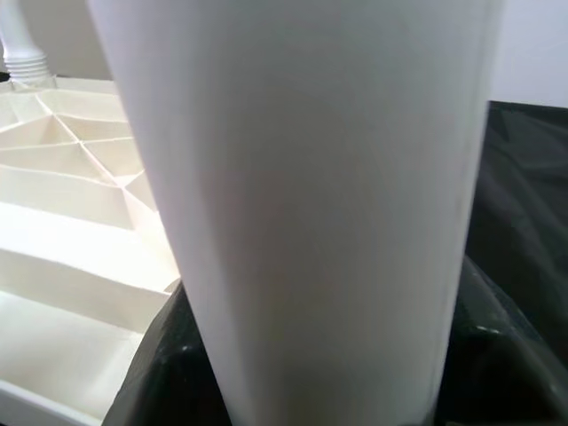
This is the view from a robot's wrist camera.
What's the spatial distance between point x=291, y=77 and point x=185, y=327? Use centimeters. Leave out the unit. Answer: 4.3
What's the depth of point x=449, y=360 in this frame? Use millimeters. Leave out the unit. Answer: 58
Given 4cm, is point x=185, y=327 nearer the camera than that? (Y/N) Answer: N
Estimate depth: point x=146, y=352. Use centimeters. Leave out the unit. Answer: 6.0
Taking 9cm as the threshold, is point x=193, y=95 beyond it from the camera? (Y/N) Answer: N
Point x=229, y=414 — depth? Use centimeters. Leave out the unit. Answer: 6.2
